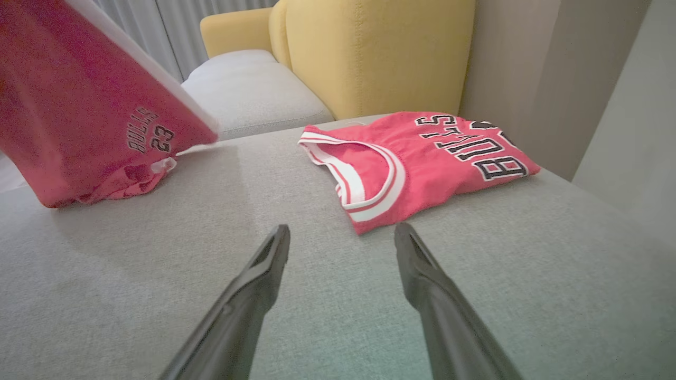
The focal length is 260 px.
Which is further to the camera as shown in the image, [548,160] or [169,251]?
[548,160]

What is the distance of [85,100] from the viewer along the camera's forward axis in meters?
0.24

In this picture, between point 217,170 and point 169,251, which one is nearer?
point 169,251

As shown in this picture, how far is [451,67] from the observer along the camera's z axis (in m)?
0.61

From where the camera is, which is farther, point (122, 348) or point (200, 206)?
point (200, 206)

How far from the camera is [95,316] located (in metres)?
0.18

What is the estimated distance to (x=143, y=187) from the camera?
291 mm

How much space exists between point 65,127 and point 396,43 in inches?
22.53

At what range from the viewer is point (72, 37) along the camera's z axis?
8.01 inches

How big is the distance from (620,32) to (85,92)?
85.6 cm

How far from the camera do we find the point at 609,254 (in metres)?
0.20

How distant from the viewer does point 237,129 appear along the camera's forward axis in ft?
2.06

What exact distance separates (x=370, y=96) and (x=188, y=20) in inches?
138.71

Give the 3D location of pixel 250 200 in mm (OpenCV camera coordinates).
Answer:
(-91, -11, 268)

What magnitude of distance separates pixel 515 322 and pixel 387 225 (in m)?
0.11

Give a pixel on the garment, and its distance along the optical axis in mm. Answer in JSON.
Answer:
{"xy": [90, 115], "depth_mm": 247}

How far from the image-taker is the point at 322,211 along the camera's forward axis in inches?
9.81

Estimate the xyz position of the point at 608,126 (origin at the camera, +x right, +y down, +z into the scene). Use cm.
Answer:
(62.4, -19.5, 57.1)
